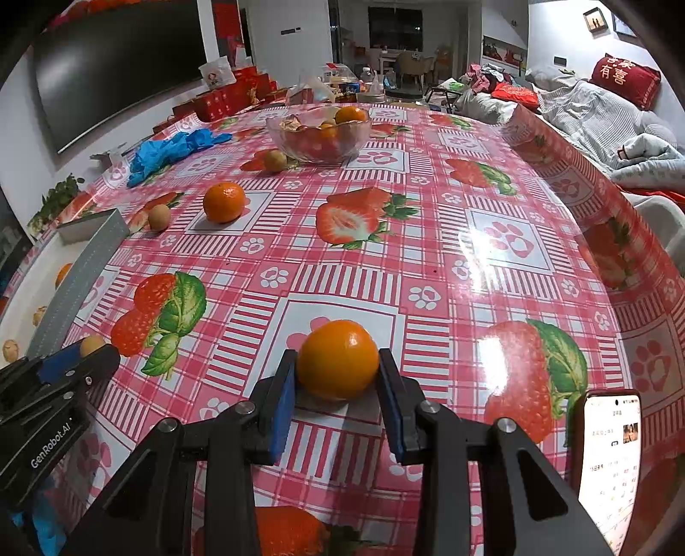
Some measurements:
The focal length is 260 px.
[request] Test: the orange at (338, 356) width greater than 2.3 cm? (yes/no)
[reply] yes
[request] What distance is the orange at (338, 356) from the camera at, in centimetres? Number only.
[reply] 9.8
